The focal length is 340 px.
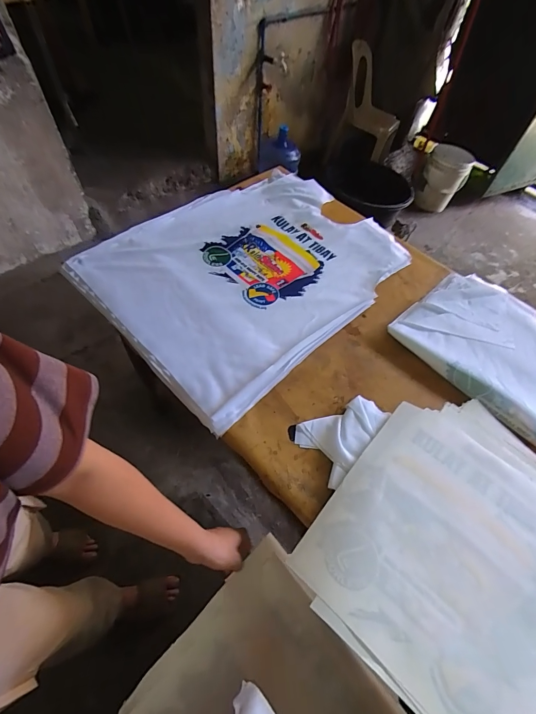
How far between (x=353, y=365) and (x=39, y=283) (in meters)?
1.850

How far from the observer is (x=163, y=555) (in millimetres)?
1042

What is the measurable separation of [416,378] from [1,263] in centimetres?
185.7

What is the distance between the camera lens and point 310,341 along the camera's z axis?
0.704 metres

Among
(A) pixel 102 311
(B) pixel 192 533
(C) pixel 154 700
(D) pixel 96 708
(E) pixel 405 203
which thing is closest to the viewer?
(B) pixel 192 533

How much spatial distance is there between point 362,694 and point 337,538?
258 mm

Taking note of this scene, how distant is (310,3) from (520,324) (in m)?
2.186

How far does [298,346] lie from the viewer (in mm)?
687

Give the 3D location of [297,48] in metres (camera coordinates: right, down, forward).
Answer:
(0.170, -1.765, 1.948)

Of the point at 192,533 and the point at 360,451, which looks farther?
the point at 360,451

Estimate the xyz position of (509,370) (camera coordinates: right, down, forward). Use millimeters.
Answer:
(501, 29, 707)

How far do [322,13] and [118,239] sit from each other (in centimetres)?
213.0

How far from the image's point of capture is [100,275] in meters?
0.773

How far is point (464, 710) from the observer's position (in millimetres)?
375

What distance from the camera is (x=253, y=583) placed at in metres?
0.592

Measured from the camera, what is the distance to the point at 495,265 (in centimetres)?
226.5

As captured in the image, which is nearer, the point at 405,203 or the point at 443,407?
the point at 443,407

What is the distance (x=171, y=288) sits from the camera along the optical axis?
75.4cm

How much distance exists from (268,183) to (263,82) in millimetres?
1267

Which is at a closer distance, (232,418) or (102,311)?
(232,418)

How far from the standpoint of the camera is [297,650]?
53.9 centimetres

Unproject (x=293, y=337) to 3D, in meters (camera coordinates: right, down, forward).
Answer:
(0.052, -0.041, 0.709)

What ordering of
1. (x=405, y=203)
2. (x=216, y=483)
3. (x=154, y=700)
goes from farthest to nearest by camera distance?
(x=405, y=203) > (x=216, y=483) > (x=154, y=700)
